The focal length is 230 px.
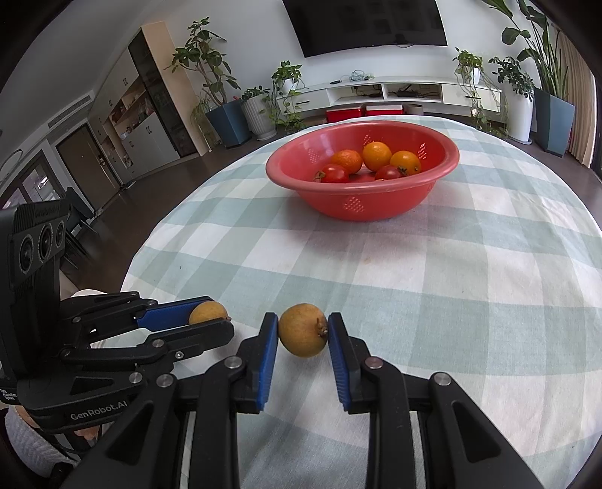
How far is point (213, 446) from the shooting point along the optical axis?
0.04 metres

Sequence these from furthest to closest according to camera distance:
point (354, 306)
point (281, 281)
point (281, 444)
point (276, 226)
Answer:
1. point (276, 226)
2. point (281, 281)
3. point (354, 306)
4. point (281, 444)

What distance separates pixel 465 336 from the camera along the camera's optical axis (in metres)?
0.11

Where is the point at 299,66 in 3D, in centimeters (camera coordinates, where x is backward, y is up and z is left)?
(-161.0, 185.3, 2.3)

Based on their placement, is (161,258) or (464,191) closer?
(464,191)

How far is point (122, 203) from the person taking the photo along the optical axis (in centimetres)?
299.4

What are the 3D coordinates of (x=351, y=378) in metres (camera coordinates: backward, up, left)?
(-0.074, -0.042, -0.018)

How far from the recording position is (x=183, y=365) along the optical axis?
15.7cm

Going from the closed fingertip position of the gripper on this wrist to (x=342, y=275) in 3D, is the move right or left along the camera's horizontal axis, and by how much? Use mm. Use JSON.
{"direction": "right", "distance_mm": 31}

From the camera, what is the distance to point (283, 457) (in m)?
0.10

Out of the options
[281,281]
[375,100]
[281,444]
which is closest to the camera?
[281,444]

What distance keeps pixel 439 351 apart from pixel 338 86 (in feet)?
6.85

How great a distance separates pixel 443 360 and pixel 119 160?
226.54 inches

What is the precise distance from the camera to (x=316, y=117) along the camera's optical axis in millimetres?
2005

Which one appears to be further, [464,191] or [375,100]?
[375,100]

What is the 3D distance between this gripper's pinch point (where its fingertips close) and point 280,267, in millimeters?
83

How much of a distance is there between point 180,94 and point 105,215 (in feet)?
8.69

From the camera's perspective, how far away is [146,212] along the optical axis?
206.0cm

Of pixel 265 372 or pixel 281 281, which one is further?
pixel 281 281

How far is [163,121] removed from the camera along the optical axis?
243.8 centimetres

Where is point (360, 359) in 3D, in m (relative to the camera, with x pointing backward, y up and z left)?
(-0.084, -0.039, -0.023)

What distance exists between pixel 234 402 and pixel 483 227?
0.23 m

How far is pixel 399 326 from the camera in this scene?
0.445 ft

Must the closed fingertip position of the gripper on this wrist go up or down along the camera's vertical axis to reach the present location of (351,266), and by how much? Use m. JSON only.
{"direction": "up", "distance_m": 0.032}

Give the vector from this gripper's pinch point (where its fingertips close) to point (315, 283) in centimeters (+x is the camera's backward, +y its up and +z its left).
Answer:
(-5.0, 1.9, -1.0)

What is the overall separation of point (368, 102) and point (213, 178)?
74.34 inches

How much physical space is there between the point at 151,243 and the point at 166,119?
10.975 feet
